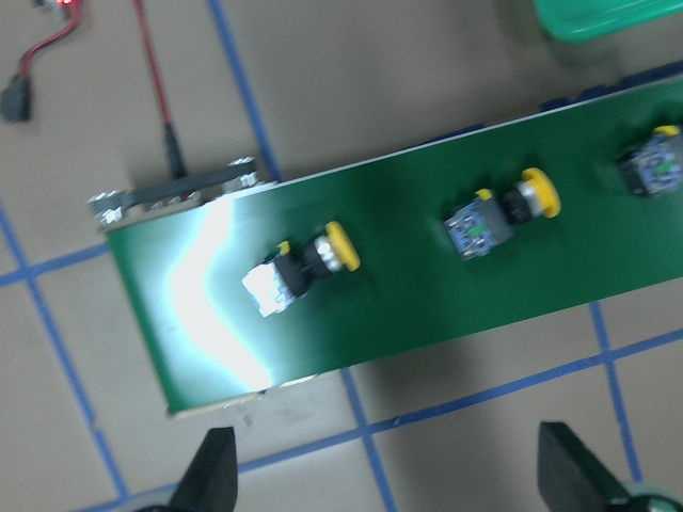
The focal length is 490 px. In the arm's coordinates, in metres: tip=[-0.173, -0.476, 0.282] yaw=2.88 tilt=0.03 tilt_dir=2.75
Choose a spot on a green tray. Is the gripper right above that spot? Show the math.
Green tray: at (570, 20)
Where the gripper would land: (353, 299)
Error right in the image ~ 0.186 m
Error up in the image ~ 0.218 m
Image right, in the arm's axes = (cos(yaw), sin(yaw)) = (cos(2.88), sin(2.88)) = (-0.966, 0.259)
Image up, in the arm's axes = (-sin(yaw), cos(yaw)) = (-0.259, -0.966)
Move = error right * image right + error up * image up = 0.186 * (-0.966, 0.259) + 0.218 * (-0.259, -0.966) = (-0.236, -0.162) m
Target = tip + move = (-0.173, -0.476) + (-0.236, -0.162) = (-0.409, -0.638) m
Distance to move = sqrt((-0.236)**2 + (-0.162)**2) = 0.286 m
Lined up (within 0.02 m)? 0.286 >= 0.02, so no
